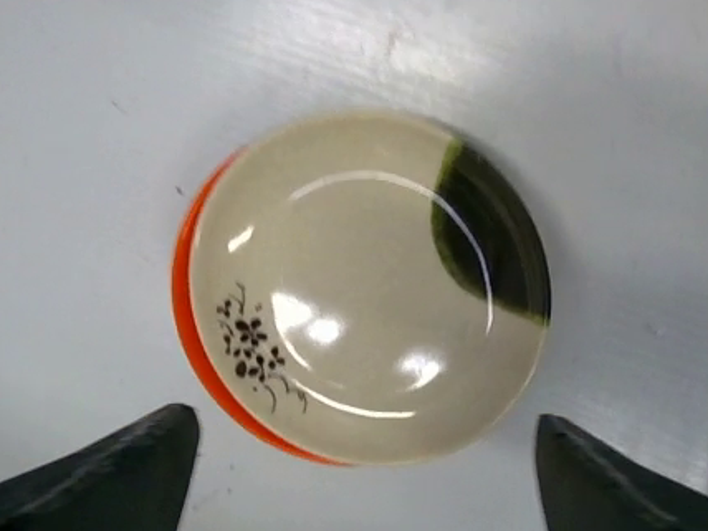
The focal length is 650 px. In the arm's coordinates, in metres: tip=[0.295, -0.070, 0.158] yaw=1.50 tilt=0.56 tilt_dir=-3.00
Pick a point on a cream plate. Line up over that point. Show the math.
Cream plate: at (373, 287)
Going straight down, the gripper lands at: (421, 278)
Offset right in the image ≈ -0.023 m
Offset up in the image ≈ -0.005 m
Image right, in the arm's axes = (cos(yaw), sin(yaw)) = (cos(1.50), sin(1.50)) = (0.071, 0.997)
Image up, in the arm's axes = (-sin(yaw), cos(yaw)) = (-0.997, 0.071)
Move = offset right · image right + offset up · image up = -0.023 · (0.071, 0.997) + (-0.005) · (-0.997, 0.071) = (0.003, -0.023) m
New position = tip + move = (0.295, -0.070) + (0.003, -0.023) = (0.298, -0.093) m
Distance to move = √(0.003² + (-0.023)²) = 0.023 m
Lined up already (within 0.02 m)? 0.023 ≥ 0.02, so no
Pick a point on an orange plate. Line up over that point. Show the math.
Orange plate: at (181, 263)
Going straight down, the gripper lands at: (421, 278)
Offset right in the image ≈ -0.107 m
Offset up in the image ≈ 0.006 m
Image right, in the arm's axes = (cos(yaw), sin(yaw)) = (cos(1.50), sin(1.50)) = (0.071, 0.997)
Image up, in the arm's axes = (-sin(yaw), cos(yaw)) = (-0.997, 0.071)
Move = offset right · image right + offset up · image up = -0.107 · (0.071, 0.997) + 0.006 · (-0.997, 0.071) = (-0.014, -0.106) m
New position = tip + move = (0.295, -0.070) + (-0.014, -0.106) = (0.281, -0.176) m
Distance to move = √((-0.014)² + (-0.106)²) = 0.107 m
Lined up already (within 0.02 m)? 0.107 ≥ 0.02, so no
